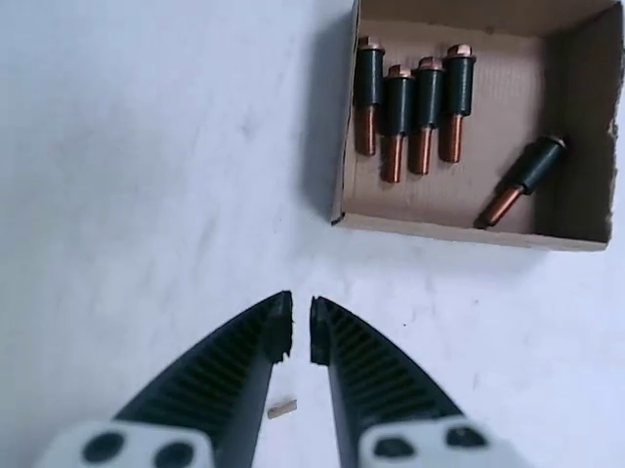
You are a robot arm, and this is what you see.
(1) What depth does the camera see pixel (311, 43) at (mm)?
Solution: I'd say 286 mm.
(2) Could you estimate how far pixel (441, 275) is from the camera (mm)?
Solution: Looks like 283 mm.
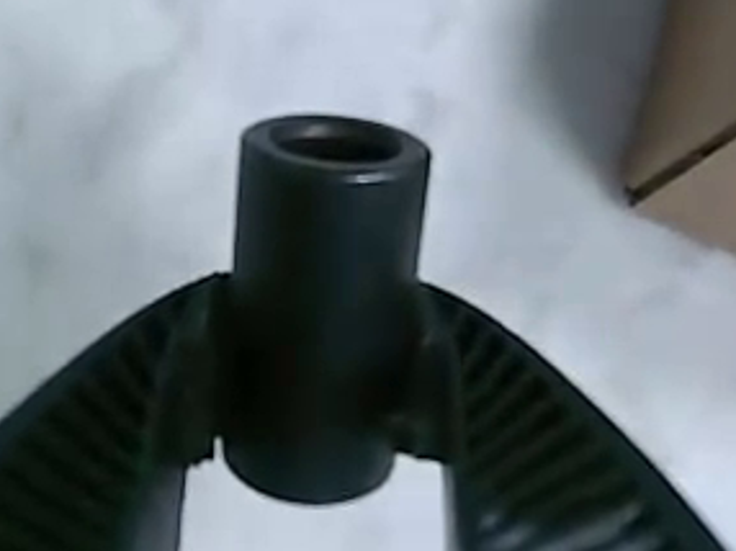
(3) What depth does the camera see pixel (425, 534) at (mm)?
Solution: I'd say 164 mm.
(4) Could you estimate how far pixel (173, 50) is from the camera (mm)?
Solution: Looks like 179 mm.
